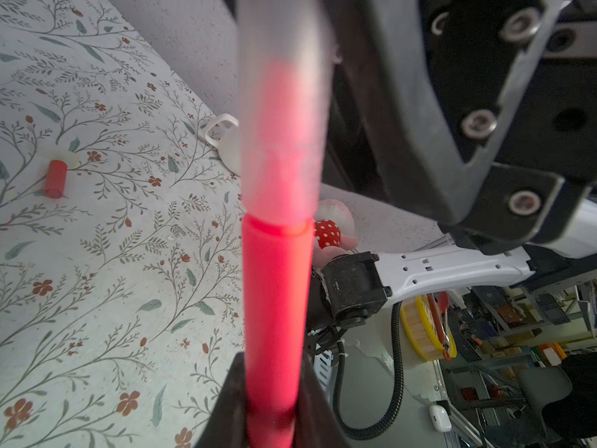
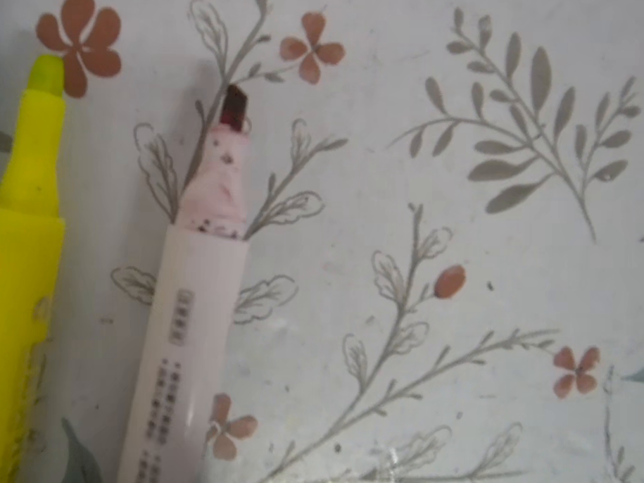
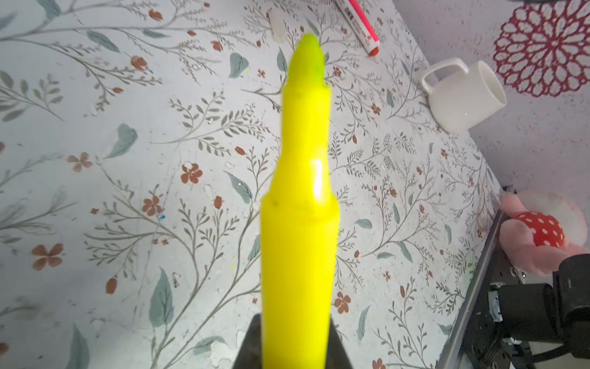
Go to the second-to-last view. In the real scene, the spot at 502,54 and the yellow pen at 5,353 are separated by 11.3 cm, point to point.
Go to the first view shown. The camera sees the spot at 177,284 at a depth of 29.8 cm.
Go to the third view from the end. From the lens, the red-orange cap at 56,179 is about 23.8 cm away.
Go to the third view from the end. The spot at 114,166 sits 30.7 cm from the camera.
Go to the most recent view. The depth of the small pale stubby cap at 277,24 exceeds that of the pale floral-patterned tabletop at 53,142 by 15.4 cm.
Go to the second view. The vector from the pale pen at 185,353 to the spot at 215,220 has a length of 2.2 cm.
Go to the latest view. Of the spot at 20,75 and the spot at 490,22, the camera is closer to the spot at 20,75.
